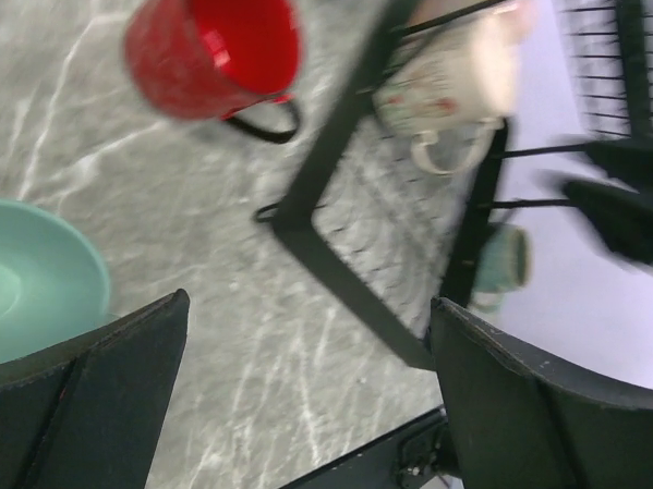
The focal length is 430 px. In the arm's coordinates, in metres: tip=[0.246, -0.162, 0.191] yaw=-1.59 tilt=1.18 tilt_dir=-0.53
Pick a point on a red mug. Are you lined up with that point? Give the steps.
Red mug: pixel (208, 52)
Where the gripper would land if lowered vertically: (98, 290)
Gap right in the picture ≈ 0.017 m
Gap up in the picture ≈ 0.130 m
Picture right, in the arm's axes = (cos(yaw), sin(yaw)) = (cos(-1.59), sin(-1.59)) = (-0.019, -1.000)
Picture up, in the arm's axes = (-sin(yaw), cos(yaw)) = (1.000, -0.019)
Move = gap right · picture right + gap up · picture up = 0.017 · (-0.019, -1.000) + 0.130 · (1.000, -0.019) = (0.130, -0.019) m
New position = tip + move = (0.246, -0.162) + (0.130, -0.019) = (0.376, -0.181) m
Distance to move = √(0.130² + (-0.019)²) = 0.131 m
Lined up (within 0.02 m)? 0.131 ≥ 0.02, so no
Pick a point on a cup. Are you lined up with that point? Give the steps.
Cup: pixel (460, 82)
Where the gripper would land if lowered vertically: (98, 290)
Gap right in the picture ≈ 0.260 m
Gap up in the picture ≈ 0.192 m
Picture right, in the arm's axes = (cos(yaw), sin(yaw)) = (cos(-1.59), sin(-1.59)) = (-0.019, -1.000)
Picture up, in the arm's axes = (-sin(yaw), cos(yaw)) = (1.000, -0.019)
Move = gap right · picture right + gap up · picture up = 0.260 · (-0.019, -1.000) + 0.192 · (1.000, -0.019) = (0.187, -0.264) m
New position = tip + move = (0.246, -0.162) + (0.187, -0.264) = (0.433, -0.426) m
Distance to move = √(0.187² + (-0.264)²) = 0.324 m
Lined up (within 0.02 m)? 0.324 ≥ 0.02, so no
